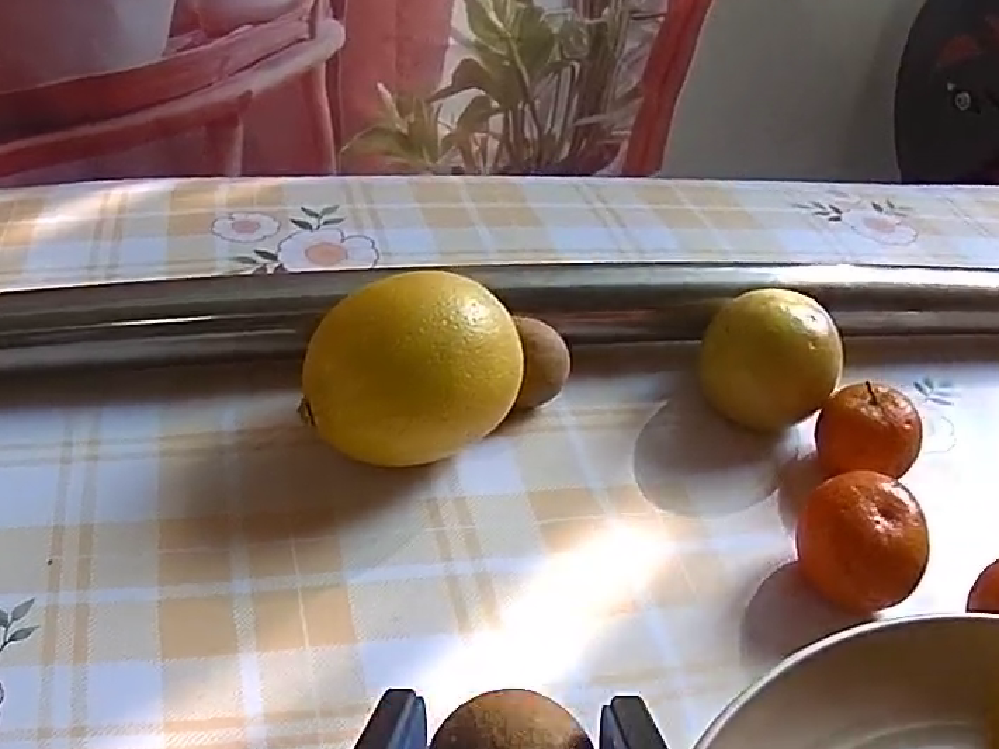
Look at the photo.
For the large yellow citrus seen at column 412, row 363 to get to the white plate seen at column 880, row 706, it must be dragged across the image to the right.
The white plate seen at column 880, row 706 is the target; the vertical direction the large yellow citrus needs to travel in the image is down.
